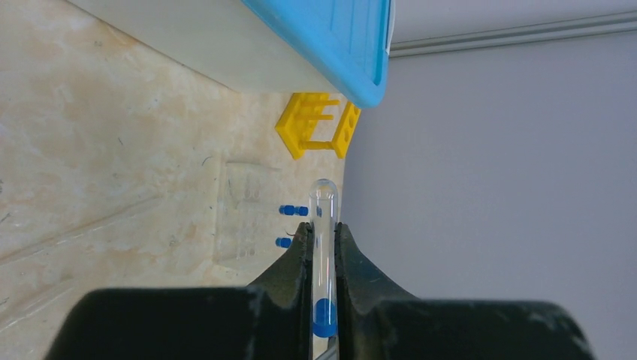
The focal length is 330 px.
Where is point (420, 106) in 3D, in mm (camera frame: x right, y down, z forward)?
(231, -176, 776)

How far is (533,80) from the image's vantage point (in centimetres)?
67.6

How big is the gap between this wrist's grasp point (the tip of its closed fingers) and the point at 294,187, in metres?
0.421

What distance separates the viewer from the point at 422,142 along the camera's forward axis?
0.765 m

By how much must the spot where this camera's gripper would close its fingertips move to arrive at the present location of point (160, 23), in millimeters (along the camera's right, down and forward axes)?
(-130, -144, 107)

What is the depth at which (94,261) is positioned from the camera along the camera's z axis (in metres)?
0.279

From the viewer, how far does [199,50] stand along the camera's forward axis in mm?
298

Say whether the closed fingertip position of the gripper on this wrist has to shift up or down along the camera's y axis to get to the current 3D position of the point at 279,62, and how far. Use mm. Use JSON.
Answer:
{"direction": "up", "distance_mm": 126}

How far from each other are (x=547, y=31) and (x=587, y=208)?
365 millimetres

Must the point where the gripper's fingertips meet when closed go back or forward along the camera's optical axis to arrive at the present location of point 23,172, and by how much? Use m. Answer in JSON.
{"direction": "forward", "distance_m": 0.083}

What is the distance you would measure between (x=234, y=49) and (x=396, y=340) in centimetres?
29.4

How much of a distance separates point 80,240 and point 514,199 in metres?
0.722

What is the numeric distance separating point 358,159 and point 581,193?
0.468 meters

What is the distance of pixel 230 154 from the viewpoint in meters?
0.421

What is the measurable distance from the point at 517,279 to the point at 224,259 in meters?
0.580

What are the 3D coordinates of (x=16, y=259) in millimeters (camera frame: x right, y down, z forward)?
(-222, 58, 232)

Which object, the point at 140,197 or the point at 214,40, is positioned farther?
the point at 140,197

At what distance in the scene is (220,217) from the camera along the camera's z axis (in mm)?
412

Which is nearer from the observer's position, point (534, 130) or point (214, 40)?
point (214, 40)

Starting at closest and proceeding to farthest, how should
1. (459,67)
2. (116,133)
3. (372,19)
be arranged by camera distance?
1. (116,133)
2. (372,19)
3. (459,67)

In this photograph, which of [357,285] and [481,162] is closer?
[357,285]

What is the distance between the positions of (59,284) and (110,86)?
17.0 cm

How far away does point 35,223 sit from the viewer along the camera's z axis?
0.240 metres

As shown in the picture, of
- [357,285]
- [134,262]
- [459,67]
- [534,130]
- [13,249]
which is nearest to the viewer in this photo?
[357,285]

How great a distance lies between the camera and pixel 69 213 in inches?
10.21

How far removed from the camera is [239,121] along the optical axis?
433 millimetres

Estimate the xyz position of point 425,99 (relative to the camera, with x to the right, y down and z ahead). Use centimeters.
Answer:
(24.2, -19.3, 77.1)
